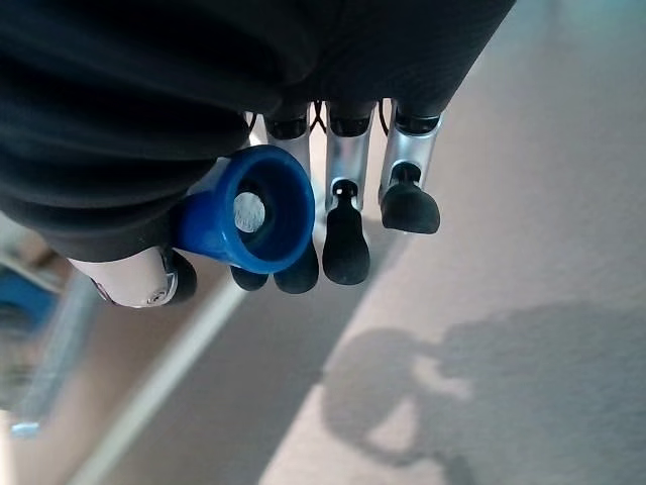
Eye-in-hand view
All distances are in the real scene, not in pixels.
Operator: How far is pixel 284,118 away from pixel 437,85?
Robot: Approx. 0.056m
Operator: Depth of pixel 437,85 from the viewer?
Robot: Approx. 0.095m
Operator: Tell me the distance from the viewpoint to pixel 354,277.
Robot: Approx. 0.126m
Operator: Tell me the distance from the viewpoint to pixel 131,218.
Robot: Approx. 0.076m
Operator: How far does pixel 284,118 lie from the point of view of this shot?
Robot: Approx. 0.124m
